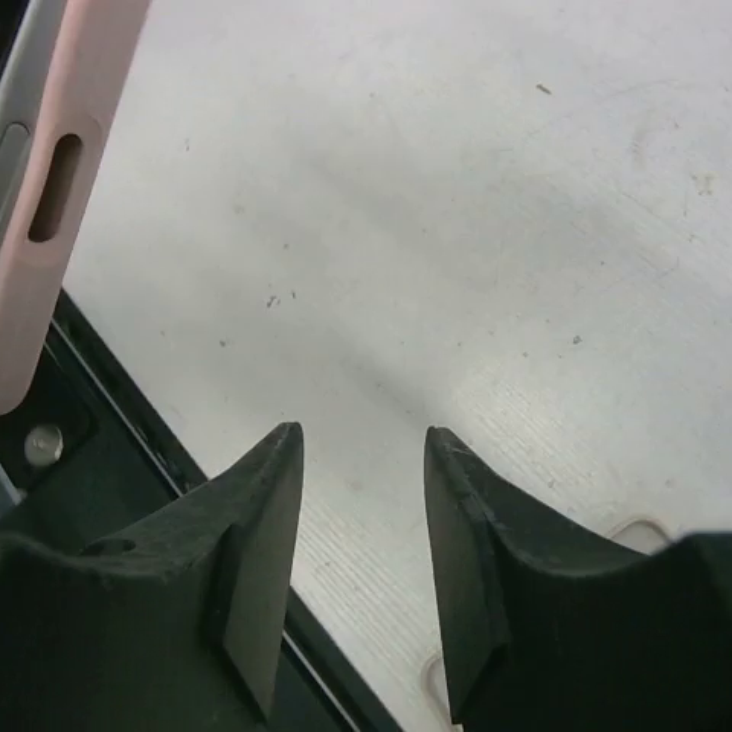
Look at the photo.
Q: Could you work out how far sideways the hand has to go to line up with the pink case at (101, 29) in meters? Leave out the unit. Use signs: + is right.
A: -0.038
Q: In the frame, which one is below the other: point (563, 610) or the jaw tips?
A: Point (563, 610)
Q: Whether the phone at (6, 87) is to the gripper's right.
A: No
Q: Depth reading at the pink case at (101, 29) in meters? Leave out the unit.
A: 0.089
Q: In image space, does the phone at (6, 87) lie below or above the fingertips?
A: Above
